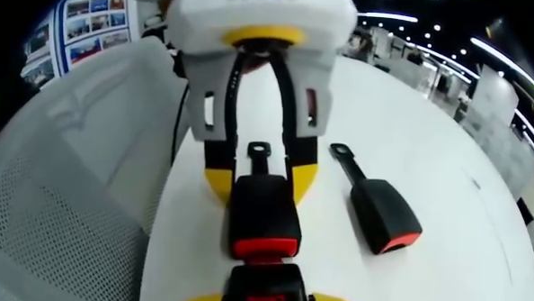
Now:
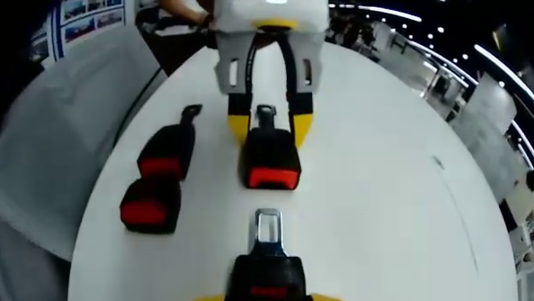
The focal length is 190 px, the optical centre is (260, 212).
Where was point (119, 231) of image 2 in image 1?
out of view
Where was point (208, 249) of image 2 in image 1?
out of view
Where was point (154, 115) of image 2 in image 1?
hidden
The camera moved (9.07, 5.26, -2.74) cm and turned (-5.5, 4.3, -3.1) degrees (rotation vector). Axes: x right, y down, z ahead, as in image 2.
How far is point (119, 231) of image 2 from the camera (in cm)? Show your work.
In image 1: out of view, so can't triangulate
Estimated depth ≈ 14.6 cm
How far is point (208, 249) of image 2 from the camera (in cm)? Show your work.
In image 1: out of view, so can't triangulate
Estimated depth ≈ 14.9 cm
